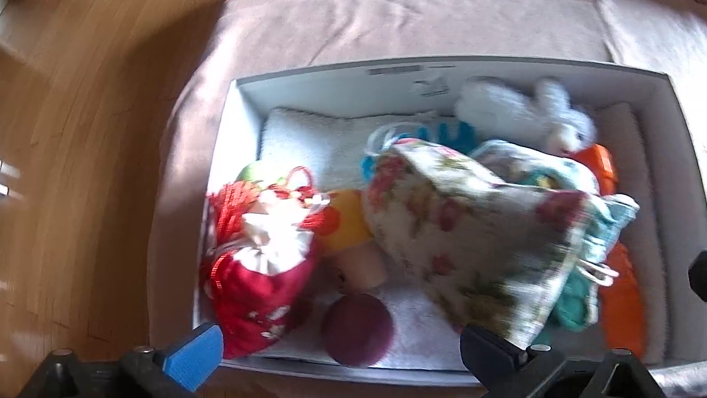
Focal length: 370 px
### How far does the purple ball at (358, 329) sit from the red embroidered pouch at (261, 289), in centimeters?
6.3 cm

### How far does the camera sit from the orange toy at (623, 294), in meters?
0.185 m

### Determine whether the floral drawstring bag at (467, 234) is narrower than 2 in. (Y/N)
N

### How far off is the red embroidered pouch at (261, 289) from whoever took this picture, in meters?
0.194 m

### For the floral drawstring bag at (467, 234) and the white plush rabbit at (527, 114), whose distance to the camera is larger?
The white plush rabbit

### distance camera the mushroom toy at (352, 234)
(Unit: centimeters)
22.9 cm

